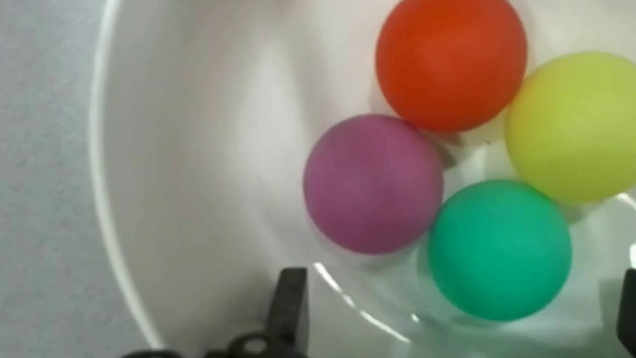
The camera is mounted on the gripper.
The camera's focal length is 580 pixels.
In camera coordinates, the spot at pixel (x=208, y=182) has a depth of 17 cm.
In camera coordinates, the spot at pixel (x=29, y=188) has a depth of 22 cm.
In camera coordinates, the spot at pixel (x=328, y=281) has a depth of 19 cm.
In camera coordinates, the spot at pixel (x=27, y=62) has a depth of 21 cm.
